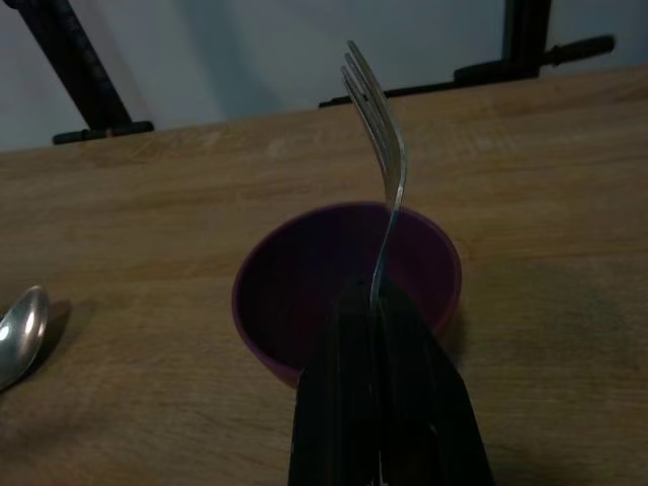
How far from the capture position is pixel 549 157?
1.002 ft

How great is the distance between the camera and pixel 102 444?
20.5 centimetres

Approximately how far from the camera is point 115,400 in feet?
0.725

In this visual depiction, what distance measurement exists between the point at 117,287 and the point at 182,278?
0.050 m

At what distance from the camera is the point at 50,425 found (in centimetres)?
21.9

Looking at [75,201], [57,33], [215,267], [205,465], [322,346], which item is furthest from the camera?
[57,33]

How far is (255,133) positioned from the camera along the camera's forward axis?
1.447ft

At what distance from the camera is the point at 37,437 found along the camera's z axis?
0.215 meters

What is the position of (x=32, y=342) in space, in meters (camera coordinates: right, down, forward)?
(-0.175, 0.063, 0.246)

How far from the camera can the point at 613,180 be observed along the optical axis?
10.67 inches

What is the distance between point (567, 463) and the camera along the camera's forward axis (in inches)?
6.22

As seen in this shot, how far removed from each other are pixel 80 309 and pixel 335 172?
21.9cm

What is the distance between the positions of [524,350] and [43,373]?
271 millimetres

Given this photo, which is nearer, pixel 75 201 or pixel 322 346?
pixel 322 346

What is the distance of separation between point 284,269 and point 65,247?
0.806ft

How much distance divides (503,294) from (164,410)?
0.188m

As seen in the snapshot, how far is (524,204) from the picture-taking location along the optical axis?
0.894ft

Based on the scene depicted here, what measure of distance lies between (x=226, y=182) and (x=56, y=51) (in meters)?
0.621

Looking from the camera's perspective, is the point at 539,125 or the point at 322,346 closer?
the point at 322,346

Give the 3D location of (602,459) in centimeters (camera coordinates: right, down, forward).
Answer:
(10.8, 8.5, 15.7)

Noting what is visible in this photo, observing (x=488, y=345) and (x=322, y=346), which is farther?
(x=488, y=345)

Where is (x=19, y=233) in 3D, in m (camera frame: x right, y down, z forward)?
(-0.280, -0.004, 0.376)

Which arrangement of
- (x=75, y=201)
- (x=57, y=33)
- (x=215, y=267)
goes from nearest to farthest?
(x=215, y=267) → (x=75, y=201) → (x=57, y=33)
